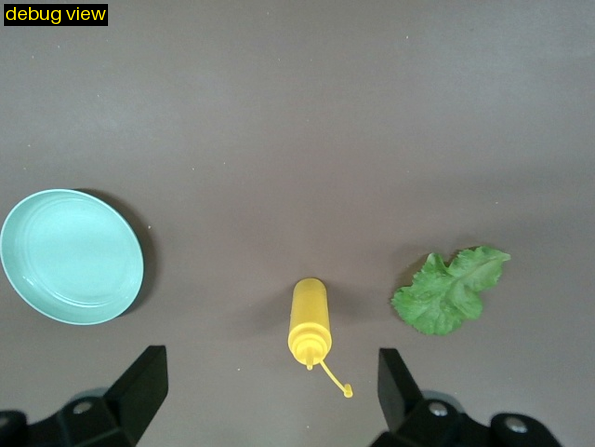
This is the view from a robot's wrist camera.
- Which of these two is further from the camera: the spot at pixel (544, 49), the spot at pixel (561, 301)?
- The spot at pixel (561, 301)
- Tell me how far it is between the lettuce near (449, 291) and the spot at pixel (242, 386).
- 34.7 cm
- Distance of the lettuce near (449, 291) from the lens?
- 50.2 cm
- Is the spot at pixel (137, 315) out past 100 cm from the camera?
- No
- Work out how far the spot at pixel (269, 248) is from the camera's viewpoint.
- 50.5 cm
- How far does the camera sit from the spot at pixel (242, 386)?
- 56.5 cm
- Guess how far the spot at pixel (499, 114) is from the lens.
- 45.2 cm
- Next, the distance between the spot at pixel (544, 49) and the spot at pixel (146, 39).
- 48.6 cm
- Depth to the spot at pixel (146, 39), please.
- 44.1 cm
